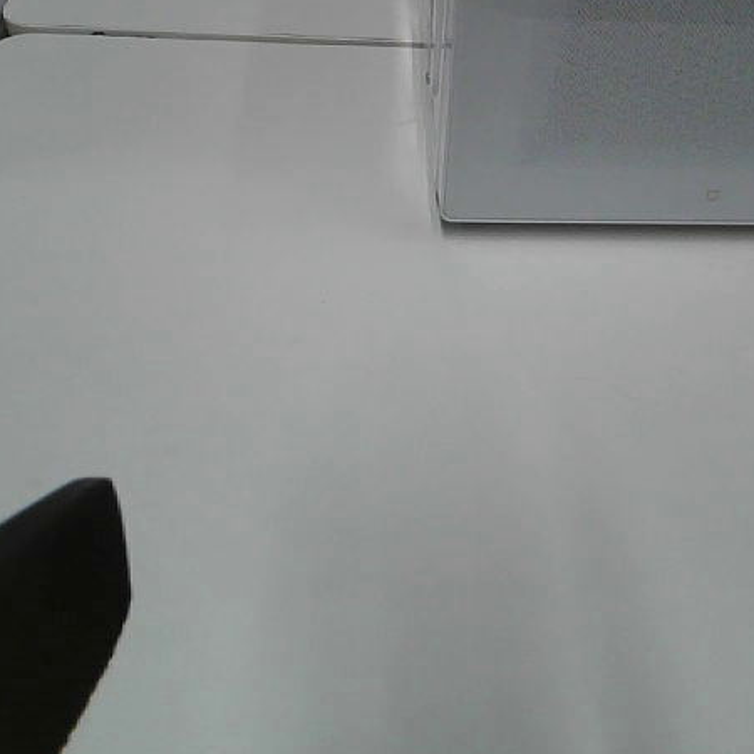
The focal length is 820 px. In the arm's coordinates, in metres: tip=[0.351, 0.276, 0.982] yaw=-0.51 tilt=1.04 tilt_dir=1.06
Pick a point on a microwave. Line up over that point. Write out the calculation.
Microwave: pixel (719, 91)
Where the gripper would land: below the image
Error right in the image ≈ 0.148 m
Error up in the image ≈ 0.336 m
Image right, in the arm's axes = (cos(yaw), sin(yaw)) = (cos(-0.51), sin(-0.51)) = (0.873, -0.488)
Image up, in the arm's axes = (-sin(yaw), cos(yaw)) = (0.488, 0.873)
Move = error right × image right + error up × image up = 0.148 × (0.873, -0.488) + 0.336 × (0.488, 0.873) = (0.293, 0.221) m
Goal = tip + move = (0.351, 0.276) + (0.293, 0.221) = (0.644, 0.497) m
Length of the move = √(0.293² + 0.221²) = 0.367 m
Lined up before the move (within 0.02 m)? 0.367 ≥ 0.02, so no
